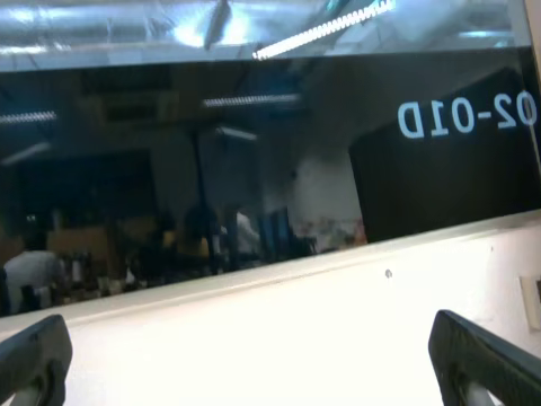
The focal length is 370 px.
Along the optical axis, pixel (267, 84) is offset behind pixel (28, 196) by 15 cm.
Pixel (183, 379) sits 63 cm from the camera.
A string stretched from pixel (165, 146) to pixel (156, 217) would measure 13 cm.
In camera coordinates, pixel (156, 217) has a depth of 65 cm.
